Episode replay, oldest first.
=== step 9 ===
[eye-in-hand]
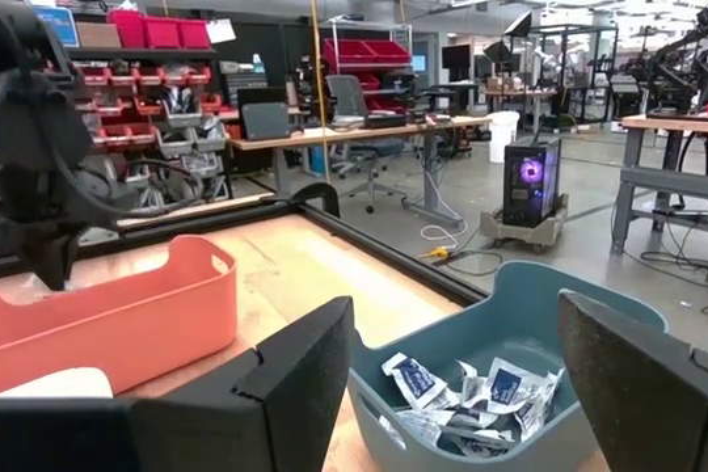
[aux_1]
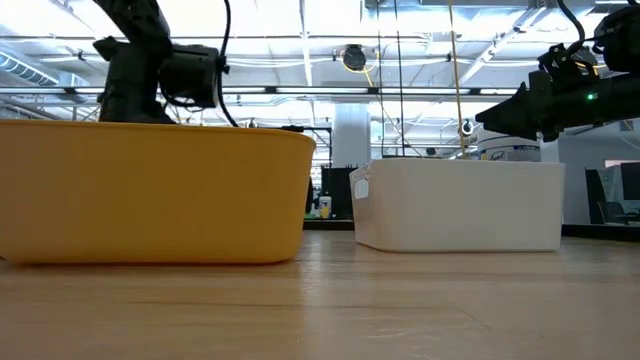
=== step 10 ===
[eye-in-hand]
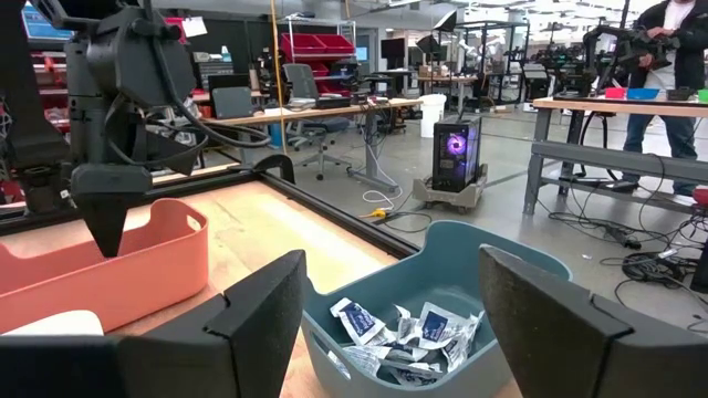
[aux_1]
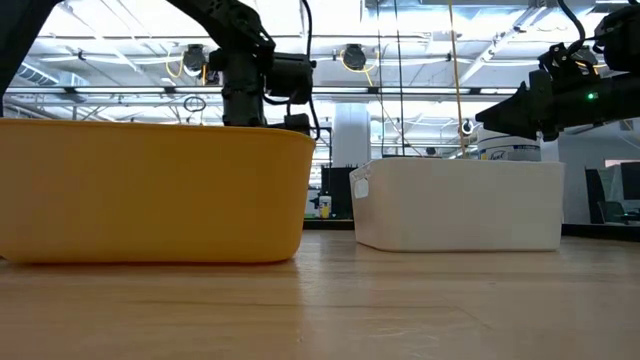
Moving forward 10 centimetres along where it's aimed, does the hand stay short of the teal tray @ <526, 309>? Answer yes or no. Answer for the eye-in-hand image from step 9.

Yes.

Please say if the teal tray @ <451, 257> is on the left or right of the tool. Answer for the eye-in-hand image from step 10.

Right.

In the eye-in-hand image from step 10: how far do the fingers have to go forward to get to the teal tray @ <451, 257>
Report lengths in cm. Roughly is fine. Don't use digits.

Twenty-four centimetres.

